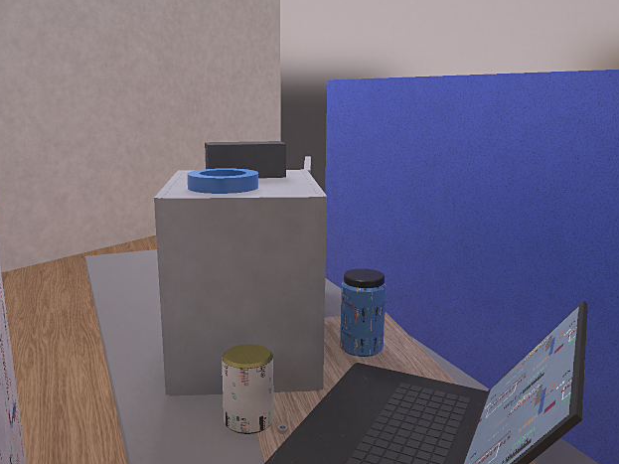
* **the jar at (363, 312) depth from viewpoint:** 1.05 meters
* **range the block at (248, 157) to the surface at (383, 406):** 0.48 meters
* **which nearer the block at (248, 157) or the laptop at (434, 434):** the laptop
